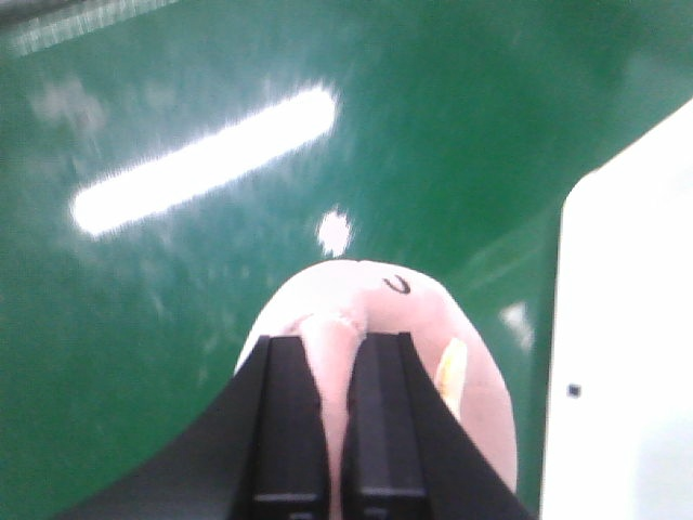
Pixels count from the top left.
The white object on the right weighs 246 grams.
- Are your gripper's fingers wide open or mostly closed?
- Mostly closed
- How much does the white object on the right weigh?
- 246 grams
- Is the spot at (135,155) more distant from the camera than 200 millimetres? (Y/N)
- Y.
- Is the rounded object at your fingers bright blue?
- No, it's pale pink.
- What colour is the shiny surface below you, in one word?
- Green
